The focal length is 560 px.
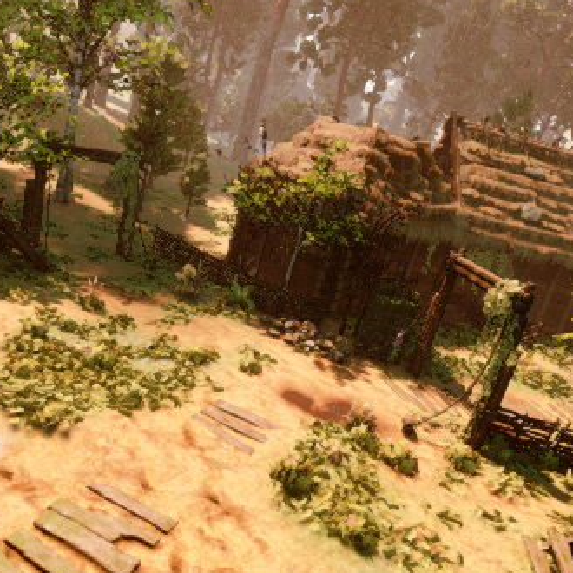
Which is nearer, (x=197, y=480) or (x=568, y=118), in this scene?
(x=197, y=480)

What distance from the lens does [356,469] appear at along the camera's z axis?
31.9ft

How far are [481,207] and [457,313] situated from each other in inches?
191

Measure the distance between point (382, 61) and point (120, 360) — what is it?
51.4m

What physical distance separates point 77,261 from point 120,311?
189 inches

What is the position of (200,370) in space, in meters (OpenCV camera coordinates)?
(-1.96, 1.92, 12.29)

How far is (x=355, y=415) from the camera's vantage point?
11.3 m

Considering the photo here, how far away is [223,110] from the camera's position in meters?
69.6

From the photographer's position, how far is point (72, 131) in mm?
24870

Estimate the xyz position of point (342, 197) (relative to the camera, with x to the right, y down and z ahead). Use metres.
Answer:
(1.76, -2.83, 18.32)

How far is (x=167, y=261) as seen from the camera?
2102 cm

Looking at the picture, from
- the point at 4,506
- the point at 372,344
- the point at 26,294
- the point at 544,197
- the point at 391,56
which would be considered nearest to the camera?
the point at 4,506

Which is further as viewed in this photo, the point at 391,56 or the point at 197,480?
the point at 391,56

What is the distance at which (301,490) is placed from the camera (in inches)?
347

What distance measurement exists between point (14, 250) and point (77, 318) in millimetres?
4464

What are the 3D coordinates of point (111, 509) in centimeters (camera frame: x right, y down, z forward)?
(-246, 314, 748)

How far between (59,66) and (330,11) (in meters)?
30.1

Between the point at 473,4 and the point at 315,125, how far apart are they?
50.1 m

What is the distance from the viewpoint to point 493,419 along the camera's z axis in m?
12.2

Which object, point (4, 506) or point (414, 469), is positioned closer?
point (4, 506)

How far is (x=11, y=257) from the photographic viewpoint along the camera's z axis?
1571 centimetres

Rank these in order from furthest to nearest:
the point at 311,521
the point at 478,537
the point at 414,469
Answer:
the point at 414,469
the point at 478,537
the point at 311,521

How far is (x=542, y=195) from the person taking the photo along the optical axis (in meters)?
25.2
